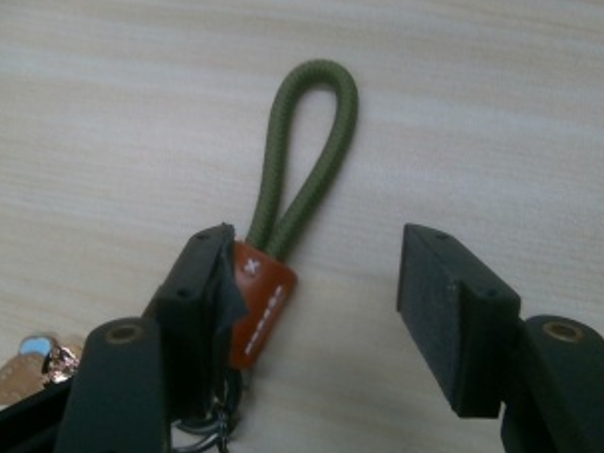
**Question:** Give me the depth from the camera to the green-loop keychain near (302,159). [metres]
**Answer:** roughly 0.148 metres

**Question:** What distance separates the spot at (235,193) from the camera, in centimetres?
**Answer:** roughly 14.9 centimetres

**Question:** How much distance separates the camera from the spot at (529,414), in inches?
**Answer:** roughly 2.6 inches

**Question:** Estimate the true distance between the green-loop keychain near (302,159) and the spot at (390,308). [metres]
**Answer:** roughly 0.057 metres

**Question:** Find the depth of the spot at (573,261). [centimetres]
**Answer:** roughly 13.1 centimetres

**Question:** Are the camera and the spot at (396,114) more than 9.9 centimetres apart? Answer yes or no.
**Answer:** yes

